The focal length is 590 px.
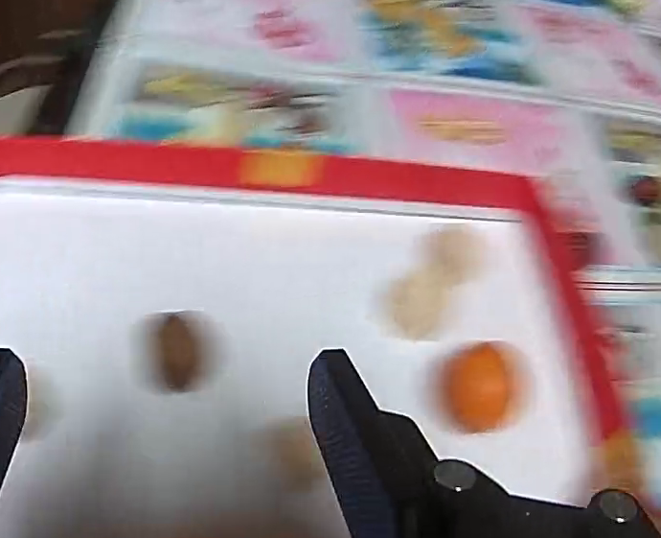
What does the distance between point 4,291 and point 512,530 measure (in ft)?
0.61

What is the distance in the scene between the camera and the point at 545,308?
0.789 ft

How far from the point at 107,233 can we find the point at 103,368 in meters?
0.06

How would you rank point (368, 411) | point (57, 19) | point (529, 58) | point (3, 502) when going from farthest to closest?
point (57, 19) → point (529, 58) → point (3, 502) → point (368, 411)

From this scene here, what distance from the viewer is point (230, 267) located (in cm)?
22.2

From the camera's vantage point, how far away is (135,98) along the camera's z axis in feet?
0.91

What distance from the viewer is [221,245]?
0.746 ft

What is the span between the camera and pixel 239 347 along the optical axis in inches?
7.94

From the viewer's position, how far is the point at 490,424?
0.619ft

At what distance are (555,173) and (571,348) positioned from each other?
0.12 metres

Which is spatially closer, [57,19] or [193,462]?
[193,462]

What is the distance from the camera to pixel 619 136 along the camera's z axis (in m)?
0.34

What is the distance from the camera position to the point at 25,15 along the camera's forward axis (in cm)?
121.2

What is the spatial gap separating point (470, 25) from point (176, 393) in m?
0.34

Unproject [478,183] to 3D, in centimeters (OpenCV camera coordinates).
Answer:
(6.6, -3.5, 25.4)

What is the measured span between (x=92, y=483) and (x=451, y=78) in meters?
0.30

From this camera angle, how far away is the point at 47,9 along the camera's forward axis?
120.8cm

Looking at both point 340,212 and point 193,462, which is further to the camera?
point 340,212

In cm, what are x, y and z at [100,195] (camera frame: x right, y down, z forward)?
(-9.4, -3.0, 22.8)

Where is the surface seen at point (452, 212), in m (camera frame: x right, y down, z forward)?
(0.055, -0.024, 0.261)

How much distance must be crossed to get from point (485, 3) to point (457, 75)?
0.415ft

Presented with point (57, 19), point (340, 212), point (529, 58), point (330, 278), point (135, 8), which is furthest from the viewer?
point (57, 19)

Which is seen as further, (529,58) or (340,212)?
(529,58)
